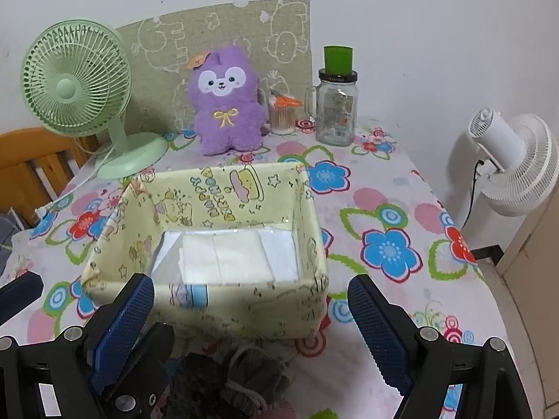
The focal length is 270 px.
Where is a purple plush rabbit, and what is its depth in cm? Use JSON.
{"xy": [228, 101], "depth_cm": 46.9}
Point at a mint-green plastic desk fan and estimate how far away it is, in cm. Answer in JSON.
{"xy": [85, 101], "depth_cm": 35.6}
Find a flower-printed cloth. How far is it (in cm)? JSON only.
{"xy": [384, 211], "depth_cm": 35.0}
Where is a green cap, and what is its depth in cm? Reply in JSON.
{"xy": [339, 60], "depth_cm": 40.0}
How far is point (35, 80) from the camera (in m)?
0.313
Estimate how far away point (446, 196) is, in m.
0.737
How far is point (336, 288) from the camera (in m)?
0.269
